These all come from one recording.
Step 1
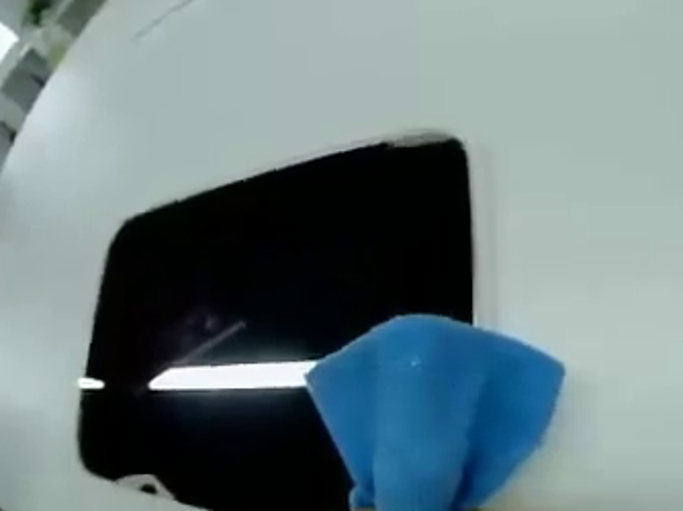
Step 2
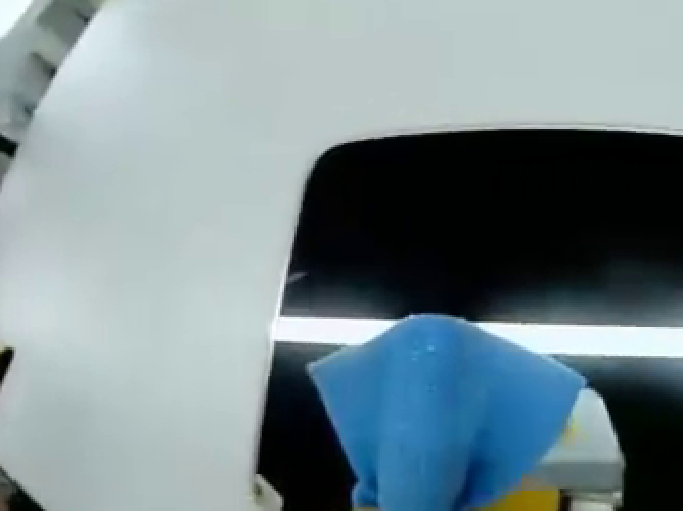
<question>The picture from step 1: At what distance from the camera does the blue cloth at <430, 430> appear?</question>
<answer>The blue cloth at <430, 430> sits about 9.9cm away.</answer>
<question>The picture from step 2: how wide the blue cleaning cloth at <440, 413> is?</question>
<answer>The blue cleaning cloth at <440, 413>: about 5.4cm.</answer>
